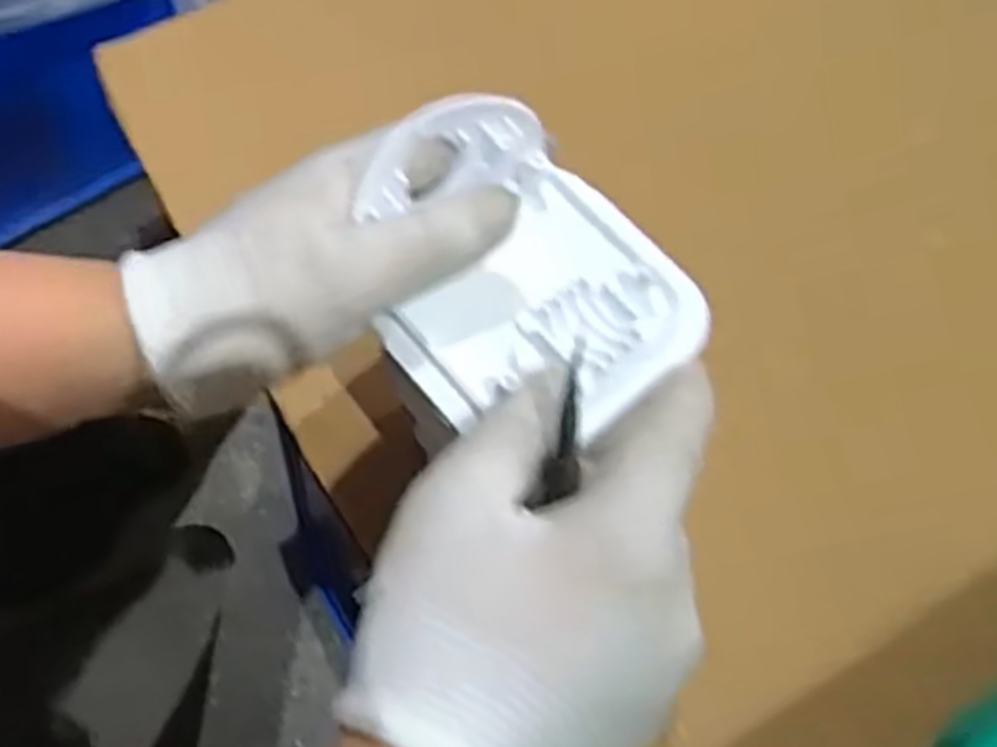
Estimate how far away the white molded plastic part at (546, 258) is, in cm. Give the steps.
Edges: (387, 134), (639, 400)
Real size ≈ 11.2 cm
Apparent size = √((639 − 387)² + (400 − 134)²) = 366 px
Focal length ≈ 1000 px
Distance = focal length × real size / apparent size = 1000 × 11.2 / 366 = 30.6 cm
